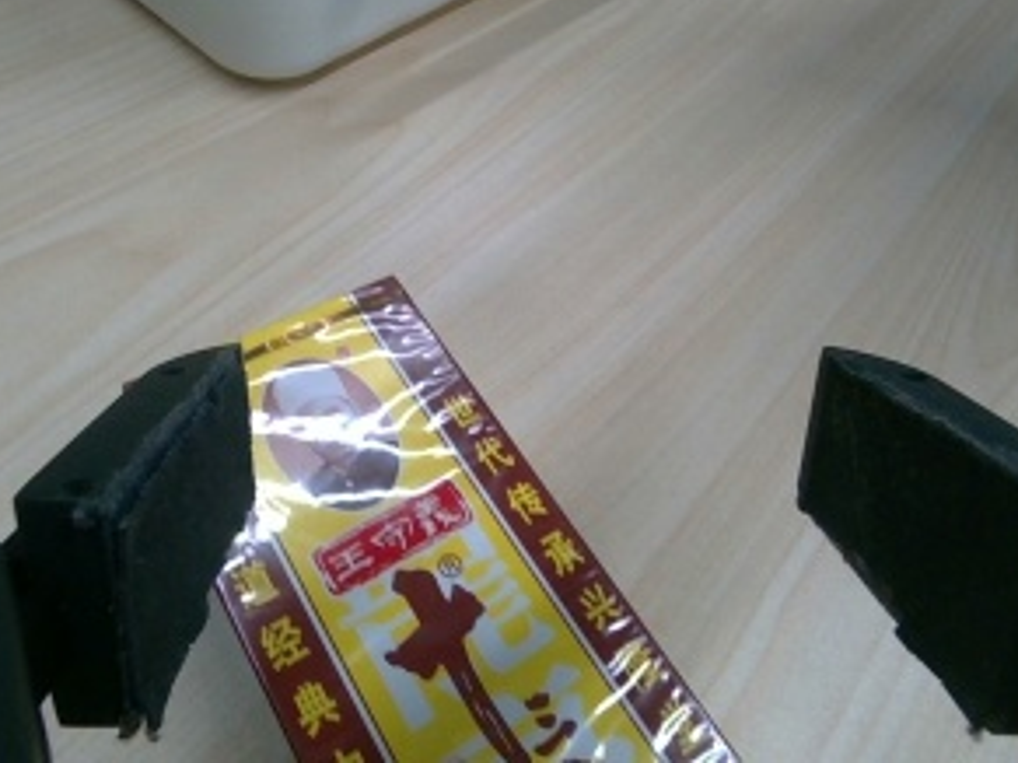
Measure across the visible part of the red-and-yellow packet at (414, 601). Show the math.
Real size ≈ 5.8 cm
Edge pixels: (273, 703), (554, 501)
Size in the image = √((554 - 273)² + (703 - 501)²) = 346 px
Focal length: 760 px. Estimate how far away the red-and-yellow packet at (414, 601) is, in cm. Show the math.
Depth = focal length · real size / size in the image = 760 · 5.8 / 346 = 12.7 cm
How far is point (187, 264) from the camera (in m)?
0.19
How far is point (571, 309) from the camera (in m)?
0.20
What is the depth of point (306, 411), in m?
0.14
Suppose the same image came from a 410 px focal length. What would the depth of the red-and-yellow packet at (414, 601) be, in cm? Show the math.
Depth = focal length · real size / size in the image = 410 · 5.8 / 346 = 6.9 cm
